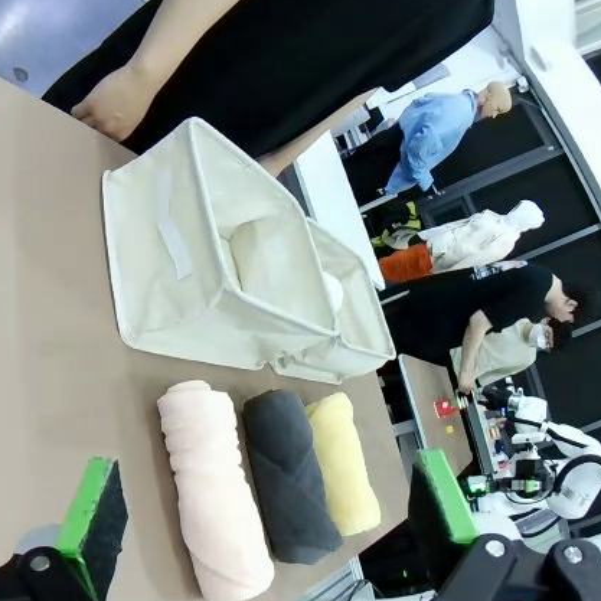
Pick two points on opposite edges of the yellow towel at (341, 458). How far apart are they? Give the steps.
Actual size ≈ 20.8 cm
Edge pixels: (325, 398), (361, 532)
Size in the image = √((361 - 325)² + (532 - 398)²) = 139 px
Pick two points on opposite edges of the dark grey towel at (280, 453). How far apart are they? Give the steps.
Actual size ≈ 21.1 cm
Edge pixels: (263, 393), (312, 564)
Size in the image = √((312 - 263)² + (564 - 393)²) = 178 px
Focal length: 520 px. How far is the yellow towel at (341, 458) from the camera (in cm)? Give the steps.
Depth = focal length · actual size / size in the image = 520 · 20.8 / 139 = 77.8 cm
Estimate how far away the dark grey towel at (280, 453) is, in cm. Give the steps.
Depth = focal length · actual size / size in the image = 520 · 21.1 / 178 = 61.6 cm
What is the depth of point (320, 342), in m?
0.68
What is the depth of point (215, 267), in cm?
46.6
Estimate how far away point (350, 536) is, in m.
0.78
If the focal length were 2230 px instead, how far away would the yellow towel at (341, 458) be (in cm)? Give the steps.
Depth = focal length · actual size / size in the image = 2230 · 20.8 / 139 = 333.7 cm
